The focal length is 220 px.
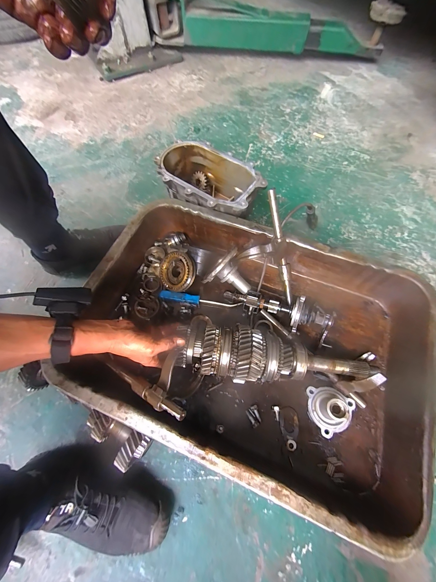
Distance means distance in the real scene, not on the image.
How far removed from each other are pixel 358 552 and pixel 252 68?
4.844ft

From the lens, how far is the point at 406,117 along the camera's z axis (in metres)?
0.81

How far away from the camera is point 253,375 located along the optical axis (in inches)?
14.91

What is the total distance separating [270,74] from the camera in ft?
3.01

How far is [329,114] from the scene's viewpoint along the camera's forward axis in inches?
31.76

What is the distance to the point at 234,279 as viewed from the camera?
1.629 ft

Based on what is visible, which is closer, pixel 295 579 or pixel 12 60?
pixel 295 579

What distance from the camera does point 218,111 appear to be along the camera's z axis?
0.83 metres

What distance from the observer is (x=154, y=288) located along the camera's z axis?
1.739ft

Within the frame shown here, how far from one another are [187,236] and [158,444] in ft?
1.54

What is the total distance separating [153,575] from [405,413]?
49.1 cm

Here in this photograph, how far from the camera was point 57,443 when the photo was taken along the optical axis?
0.40 metres

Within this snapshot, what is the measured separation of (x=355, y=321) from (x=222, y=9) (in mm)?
1239

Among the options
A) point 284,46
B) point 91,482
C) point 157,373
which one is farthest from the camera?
point 284,46

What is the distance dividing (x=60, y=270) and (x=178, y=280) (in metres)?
0.29

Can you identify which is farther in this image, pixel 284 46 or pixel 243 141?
pixel 284 46

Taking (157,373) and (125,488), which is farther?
(157,373)

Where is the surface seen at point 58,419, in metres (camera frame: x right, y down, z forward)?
(-0.312, 0.252, 0.421)

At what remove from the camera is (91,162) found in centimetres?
72.7

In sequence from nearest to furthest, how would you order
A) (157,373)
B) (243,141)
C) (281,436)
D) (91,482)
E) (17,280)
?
1. (91,482)
2. (281,436)
3. (157,373)
4. (17,280)
5. (243,141)

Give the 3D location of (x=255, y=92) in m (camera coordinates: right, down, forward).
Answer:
(0.147, -0.775, 0.868)

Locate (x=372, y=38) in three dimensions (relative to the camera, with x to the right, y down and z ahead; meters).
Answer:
(0.610, -0.991, 0.877)

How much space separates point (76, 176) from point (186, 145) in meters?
0.39
